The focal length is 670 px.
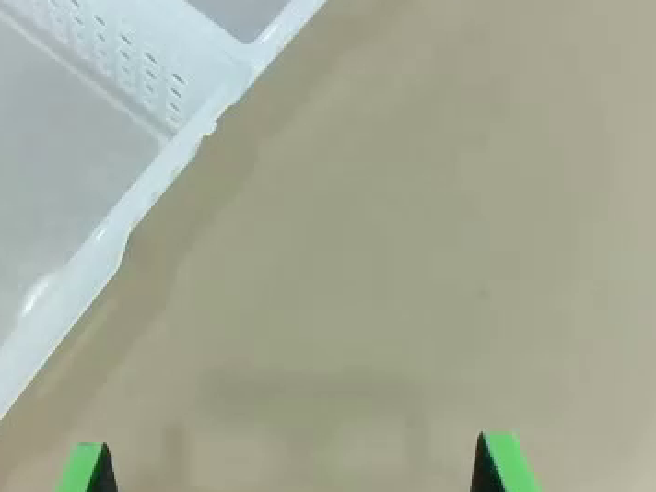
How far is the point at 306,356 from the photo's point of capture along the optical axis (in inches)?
10.38

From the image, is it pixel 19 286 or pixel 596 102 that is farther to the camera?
pixel 596 102

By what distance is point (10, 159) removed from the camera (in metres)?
0.250

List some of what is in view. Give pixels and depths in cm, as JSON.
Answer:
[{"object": "light brown table", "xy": [468, 233], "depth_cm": 28.7}]

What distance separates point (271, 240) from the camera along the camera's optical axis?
269 millimetres

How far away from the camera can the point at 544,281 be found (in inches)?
11.49

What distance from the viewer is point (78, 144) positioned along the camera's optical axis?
0.257 m

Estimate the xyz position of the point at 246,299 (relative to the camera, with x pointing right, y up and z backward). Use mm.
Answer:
(-32, -21, -262)

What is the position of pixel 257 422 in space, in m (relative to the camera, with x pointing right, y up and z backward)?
(-0.027, -0.069, -0.255)

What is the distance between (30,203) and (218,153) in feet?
0.260

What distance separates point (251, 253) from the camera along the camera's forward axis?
0.266m

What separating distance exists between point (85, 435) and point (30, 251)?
7.6 centimetres

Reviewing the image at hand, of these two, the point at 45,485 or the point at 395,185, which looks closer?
the point at 45,485

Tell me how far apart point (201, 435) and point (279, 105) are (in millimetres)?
139

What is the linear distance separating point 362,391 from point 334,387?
0.038 feet

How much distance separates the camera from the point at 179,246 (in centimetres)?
26.0

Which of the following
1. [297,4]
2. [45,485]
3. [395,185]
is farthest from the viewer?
[395,185]

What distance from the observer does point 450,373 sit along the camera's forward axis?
0.275m
